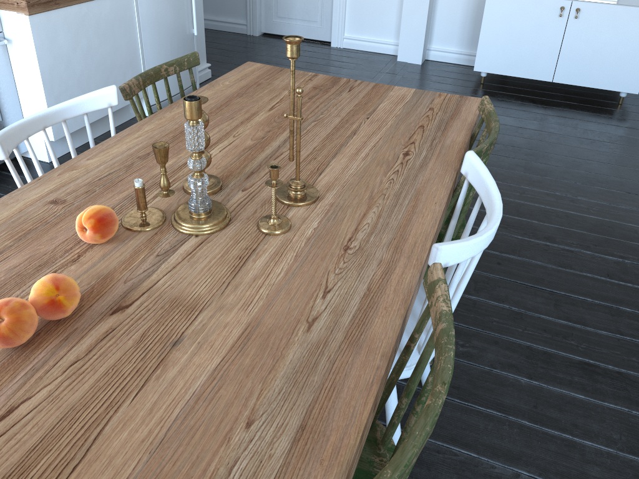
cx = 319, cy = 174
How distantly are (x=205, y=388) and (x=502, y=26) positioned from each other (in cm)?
398

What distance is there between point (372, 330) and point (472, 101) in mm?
1308

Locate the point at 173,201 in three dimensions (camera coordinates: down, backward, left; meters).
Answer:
(0.07, -1.38, 0.37)

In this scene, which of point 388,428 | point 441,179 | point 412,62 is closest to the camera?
point 388,428

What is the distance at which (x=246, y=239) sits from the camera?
124 centimetres

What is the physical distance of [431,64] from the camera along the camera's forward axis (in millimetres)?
4958

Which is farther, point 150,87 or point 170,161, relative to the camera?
point 150,87

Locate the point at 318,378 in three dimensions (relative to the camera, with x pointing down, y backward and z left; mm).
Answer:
(335, -901, 2)

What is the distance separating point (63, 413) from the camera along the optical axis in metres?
0.83

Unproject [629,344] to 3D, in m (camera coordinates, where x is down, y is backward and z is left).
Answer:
(0.62, -1.98, -1.12)

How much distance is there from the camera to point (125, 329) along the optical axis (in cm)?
99

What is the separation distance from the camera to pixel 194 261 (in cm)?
117

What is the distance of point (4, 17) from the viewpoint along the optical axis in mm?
2691

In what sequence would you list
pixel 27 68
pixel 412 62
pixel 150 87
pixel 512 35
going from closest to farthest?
pixel 27 68 → pixel 150 87 → pixel 512 35 → pixel 412 62

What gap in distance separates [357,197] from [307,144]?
13.6 inches

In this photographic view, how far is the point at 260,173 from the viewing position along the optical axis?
4.99 ft

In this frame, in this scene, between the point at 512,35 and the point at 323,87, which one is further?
the point at 512,35

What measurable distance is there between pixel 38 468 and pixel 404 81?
408 centimetres

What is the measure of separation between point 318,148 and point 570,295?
1281mm

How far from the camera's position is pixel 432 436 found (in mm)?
1620

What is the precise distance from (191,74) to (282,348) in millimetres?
1437

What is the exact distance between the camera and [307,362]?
3.05 ft
